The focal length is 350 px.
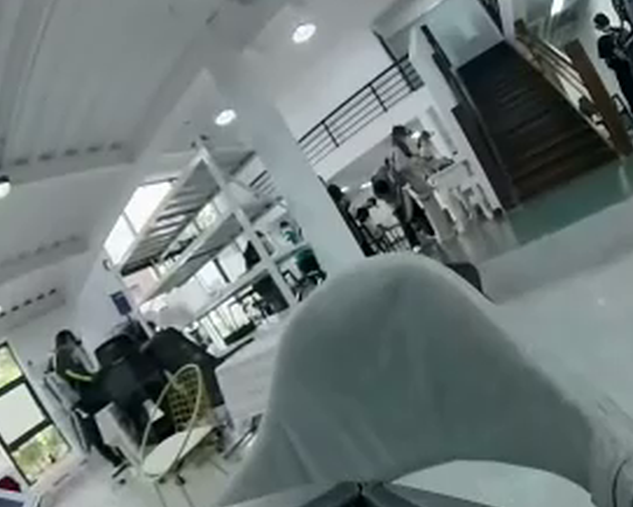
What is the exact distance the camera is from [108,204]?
154.23 inches

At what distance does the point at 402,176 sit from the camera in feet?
13.645

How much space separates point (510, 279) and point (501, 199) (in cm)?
180.4

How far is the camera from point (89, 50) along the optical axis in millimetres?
2084

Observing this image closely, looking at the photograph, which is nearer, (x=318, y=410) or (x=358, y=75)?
(x=318, y=410)

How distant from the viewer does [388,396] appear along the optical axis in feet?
1.242

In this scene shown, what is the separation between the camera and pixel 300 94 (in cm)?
868.7

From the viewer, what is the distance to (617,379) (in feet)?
2.864

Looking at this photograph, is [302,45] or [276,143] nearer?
[276,143]

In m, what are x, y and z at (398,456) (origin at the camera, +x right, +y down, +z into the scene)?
(0.095, 0.247, 0.376)

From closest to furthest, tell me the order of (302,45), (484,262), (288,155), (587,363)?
1. (587,363)
2. (484,262)
3. (288,155)
4. (302,45)

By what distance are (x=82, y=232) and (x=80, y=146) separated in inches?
69.55

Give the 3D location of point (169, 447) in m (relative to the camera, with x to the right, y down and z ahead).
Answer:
(-0.661, 0.814, 1.354)

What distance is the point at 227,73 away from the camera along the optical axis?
2567 mm

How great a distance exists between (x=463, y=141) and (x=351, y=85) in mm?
5387

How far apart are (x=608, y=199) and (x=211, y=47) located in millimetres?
2985

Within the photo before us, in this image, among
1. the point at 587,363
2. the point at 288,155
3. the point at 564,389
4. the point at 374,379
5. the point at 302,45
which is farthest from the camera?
the point at 302,45

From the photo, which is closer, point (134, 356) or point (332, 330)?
point (332, 330)

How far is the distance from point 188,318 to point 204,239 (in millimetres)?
802

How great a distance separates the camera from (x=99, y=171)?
3.087 metres

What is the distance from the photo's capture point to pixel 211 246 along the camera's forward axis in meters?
2.841

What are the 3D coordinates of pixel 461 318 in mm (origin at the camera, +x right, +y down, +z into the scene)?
(133, 59, 302)

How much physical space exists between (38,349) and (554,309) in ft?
19.893
